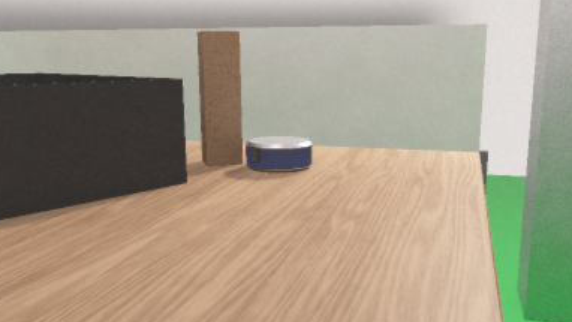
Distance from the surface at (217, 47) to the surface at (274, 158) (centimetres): 16.0
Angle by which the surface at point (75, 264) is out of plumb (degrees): 90
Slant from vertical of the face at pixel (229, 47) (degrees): 0
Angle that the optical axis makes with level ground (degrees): 10
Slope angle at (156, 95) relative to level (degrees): 90
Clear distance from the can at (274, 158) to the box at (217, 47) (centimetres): 1.1
